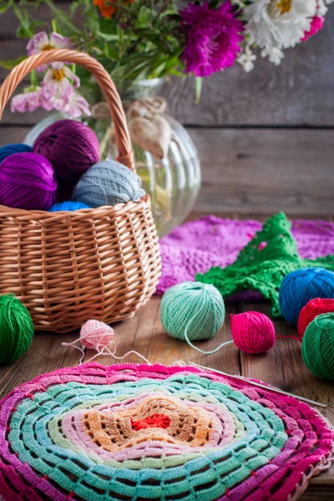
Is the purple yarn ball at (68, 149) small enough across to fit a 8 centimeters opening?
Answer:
yes
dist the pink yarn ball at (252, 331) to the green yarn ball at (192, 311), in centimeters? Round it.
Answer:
Best guess: 7 centimeters.
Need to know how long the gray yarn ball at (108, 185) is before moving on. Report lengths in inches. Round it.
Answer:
I'd say 3 inches.
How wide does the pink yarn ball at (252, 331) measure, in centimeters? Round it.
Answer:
Somewhere near 4 centimeters.
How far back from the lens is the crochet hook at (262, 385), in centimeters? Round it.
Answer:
Roughly 85 centimeters.
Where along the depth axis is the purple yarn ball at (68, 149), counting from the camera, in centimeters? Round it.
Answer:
I'd estimate 99 centimeters.
